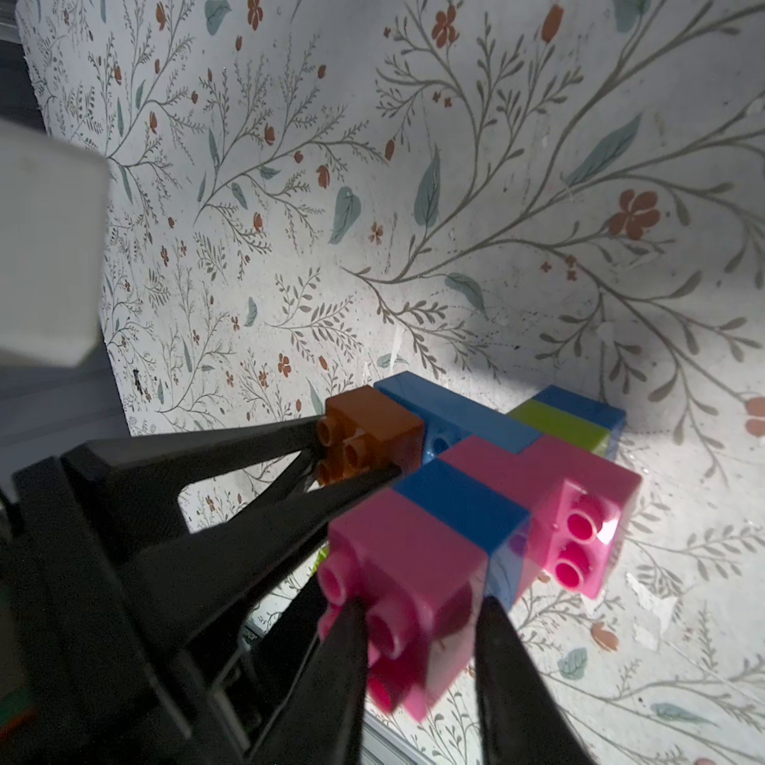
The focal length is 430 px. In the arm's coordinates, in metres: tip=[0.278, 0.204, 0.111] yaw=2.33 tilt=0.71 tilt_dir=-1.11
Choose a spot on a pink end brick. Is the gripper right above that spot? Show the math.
Pink end brick: at (403, 549)
Spot straight below the gripper: (431, 618)
Gap right in the image ≈ -0.005 m
Gap up in the image ≈ 0.016 m
Image right, in the arm's axes = (cos(yaw), sin(yaw)) = (cos(2.33), sin(2.33)) = (-0.688, 0.725)
Image up, in the arm's axes = (-sin(yaw), cos(yaw)) = (-0.725, -0.688)
Move = gap right × image right + gap up × image up = -0.005 × (-0.688, 0.725) + 0.016 × (-0.725, -0.688) = (-0.008, -0.015) m
Goal = tip + move = (0.278, 0.204) + (-0.008, -0.015) = (0.270, 0.189) m
Distance to move = √((-0.008)² + (-0.015)²) = 0.017 m
Lined up (within 0.02 m)? 0.017 < 0.02, so yes
